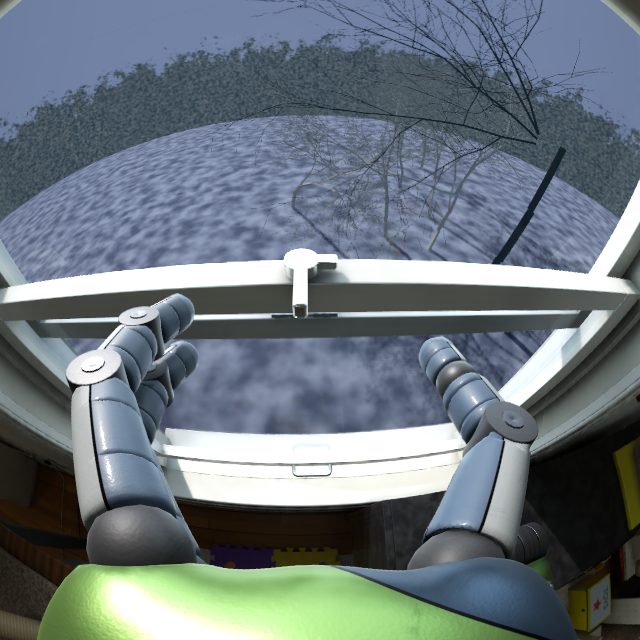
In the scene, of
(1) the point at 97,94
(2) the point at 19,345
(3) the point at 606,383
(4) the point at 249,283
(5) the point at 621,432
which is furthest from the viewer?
(1) the point at 97,94

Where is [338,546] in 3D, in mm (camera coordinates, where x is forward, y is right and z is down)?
(1152, 91, 1120)

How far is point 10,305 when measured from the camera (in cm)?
22.2

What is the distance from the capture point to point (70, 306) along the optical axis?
0.233m

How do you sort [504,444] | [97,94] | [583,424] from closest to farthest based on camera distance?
[504,444] → [583,424] → [97,94]

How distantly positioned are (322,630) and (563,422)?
0.678 metres

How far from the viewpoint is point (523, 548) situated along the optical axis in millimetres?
253

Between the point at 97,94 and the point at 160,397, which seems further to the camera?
the point at 97,94

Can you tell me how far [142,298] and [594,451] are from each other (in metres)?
1.193

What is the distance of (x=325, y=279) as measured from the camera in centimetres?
23.3

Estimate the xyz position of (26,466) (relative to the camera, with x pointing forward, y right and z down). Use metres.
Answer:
(1.073, -1.963, 0.980)

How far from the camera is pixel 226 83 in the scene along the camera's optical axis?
18.783m

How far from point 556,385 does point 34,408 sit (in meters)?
1.016

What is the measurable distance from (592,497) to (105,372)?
1.107m

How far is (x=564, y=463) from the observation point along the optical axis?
582 millimetres

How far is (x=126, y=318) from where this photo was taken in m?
0.089

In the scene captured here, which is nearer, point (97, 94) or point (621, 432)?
point (621, 432)

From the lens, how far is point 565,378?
42.2cm

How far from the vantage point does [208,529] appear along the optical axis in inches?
46.19

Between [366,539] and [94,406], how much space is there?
962 millimetres

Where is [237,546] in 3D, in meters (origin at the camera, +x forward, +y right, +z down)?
(1.120, -0.411, 1.128)

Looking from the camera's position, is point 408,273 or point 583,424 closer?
point 408,273

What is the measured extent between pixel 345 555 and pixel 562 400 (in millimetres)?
1255
